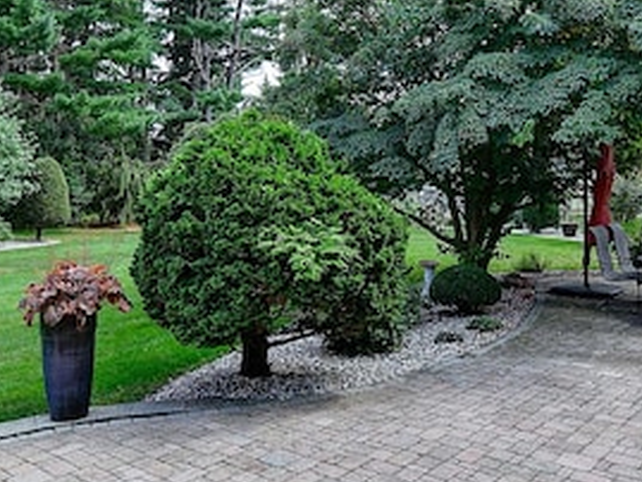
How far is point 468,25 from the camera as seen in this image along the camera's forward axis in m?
7.81

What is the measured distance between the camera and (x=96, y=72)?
22.2 meters

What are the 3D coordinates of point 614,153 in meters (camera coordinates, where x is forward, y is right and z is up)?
(10.12, 4.46, 1.35)

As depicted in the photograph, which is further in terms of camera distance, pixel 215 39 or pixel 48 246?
pixel 215 39

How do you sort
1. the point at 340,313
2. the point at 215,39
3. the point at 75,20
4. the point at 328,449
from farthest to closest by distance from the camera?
the point at 215,39 > the point at 75,20 > the point at 340,313 > the point at 328,449

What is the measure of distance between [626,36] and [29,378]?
271 inches

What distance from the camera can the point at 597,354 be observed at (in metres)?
6.36

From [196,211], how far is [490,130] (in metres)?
3.88

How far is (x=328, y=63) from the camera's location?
28.5 ft

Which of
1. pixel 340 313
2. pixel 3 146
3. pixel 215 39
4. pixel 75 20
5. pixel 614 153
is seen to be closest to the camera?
pixel 340 313

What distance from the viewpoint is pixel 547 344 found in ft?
22.2

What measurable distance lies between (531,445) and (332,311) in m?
1.62

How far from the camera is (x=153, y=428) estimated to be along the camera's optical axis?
4.72 m

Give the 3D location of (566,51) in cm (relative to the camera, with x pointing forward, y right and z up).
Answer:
(747, 280, 217)

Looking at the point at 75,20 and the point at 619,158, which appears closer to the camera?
the point at 619,158

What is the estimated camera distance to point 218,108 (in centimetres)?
2266

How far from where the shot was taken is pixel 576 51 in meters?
7.65

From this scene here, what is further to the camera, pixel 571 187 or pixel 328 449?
pixel 571 187

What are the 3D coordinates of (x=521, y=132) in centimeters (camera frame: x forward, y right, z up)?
(702, 211, 116)

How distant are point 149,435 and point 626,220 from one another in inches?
495

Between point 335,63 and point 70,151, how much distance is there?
1353 cm

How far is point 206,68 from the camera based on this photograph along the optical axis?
24.9 m

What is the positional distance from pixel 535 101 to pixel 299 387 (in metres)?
3.89
